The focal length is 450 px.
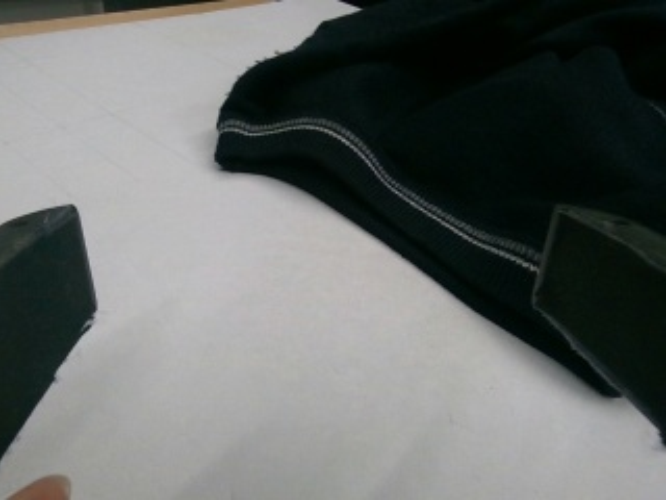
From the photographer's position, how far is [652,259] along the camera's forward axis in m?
0.067

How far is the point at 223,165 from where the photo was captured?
0.233 meters

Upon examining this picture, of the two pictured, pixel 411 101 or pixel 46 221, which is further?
pixel 411 101

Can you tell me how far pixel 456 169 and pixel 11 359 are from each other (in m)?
0.195

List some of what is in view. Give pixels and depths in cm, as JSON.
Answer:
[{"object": "hem", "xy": [392, 188], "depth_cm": 21.5}]

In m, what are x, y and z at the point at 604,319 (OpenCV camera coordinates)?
(0.042, 0.011, 0.074)

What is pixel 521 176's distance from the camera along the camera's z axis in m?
0.212

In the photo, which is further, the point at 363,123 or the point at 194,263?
the point at 363,123

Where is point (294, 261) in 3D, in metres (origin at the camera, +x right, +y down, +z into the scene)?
(-0.016, 0.005, 0.187)

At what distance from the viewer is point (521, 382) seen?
0.533 feet

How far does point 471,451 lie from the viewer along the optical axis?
0.138 metres

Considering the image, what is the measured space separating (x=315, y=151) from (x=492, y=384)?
0.131m

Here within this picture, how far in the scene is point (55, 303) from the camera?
7.1 cm

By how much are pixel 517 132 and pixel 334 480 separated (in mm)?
168

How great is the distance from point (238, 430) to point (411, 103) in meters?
0.197

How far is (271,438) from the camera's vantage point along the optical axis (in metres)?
0.128

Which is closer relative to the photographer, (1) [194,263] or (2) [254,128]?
(1) [194,263]

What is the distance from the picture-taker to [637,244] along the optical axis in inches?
2.75
